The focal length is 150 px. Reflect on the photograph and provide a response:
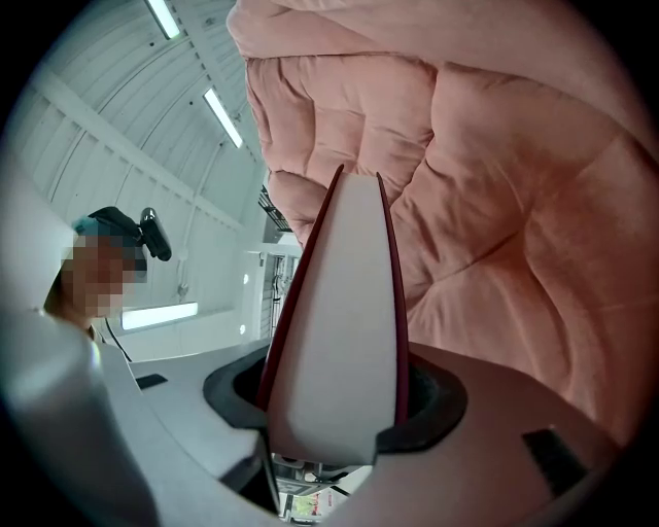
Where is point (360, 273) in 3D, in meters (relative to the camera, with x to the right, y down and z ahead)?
(0.017, 0.006, 0.091)

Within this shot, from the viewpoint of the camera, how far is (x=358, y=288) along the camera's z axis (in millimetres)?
86

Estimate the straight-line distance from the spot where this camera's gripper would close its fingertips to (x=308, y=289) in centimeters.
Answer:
4.5

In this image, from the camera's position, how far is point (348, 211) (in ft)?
0.366

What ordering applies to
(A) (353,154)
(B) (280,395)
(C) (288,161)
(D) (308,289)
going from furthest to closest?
1. (C) (288,161)
2. (A) (353,154)
3. (D) (308,289)
4. (B) (280,395)

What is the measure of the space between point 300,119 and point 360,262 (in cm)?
36.5

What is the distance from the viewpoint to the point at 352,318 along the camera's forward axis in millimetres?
77

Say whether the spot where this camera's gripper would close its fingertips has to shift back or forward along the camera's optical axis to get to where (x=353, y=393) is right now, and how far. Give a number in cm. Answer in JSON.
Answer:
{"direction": "back", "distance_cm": 4.9}

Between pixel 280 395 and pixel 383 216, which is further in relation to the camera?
pixel 383 216

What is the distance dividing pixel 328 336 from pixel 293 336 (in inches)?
0.66

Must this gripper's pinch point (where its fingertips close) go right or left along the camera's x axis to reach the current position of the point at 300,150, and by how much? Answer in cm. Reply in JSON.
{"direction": "left", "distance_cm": 6.9}

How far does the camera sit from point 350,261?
9.5cm

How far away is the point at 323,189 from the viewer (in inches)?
14.69

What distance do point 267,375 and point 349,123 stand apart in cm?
32.8

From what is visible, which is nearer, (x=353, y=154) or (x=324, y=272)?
(x=324, y=272)

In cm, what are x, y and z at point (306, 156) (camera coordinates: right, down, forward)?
(-6.1, -25.4, 32.8)

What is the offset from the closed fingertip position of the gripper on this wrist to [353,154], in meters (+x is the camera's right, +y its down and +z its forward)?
(0.047, -0.250, 0.143)

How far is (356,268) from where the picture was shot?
93 mm

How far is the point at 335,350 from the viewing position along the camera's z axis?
68mm

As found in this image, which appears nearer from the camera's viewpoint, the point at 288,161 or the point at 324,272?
the point at 324,272

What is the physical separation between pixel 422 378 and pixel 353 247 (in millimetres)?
82

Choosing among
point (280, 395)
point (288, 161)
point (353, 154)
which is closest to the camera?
point (280, 395)

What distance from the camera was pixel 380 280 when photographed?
0.290 feet

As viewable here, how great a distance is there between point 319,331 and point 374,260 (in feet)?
0.173

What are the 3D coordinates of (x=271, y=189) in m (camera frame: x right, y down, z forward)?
(-0.186, -0.226, 0.438)

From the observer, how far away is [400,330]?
2.85 inches

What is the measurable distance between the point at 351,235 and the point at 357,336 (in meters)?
0.063
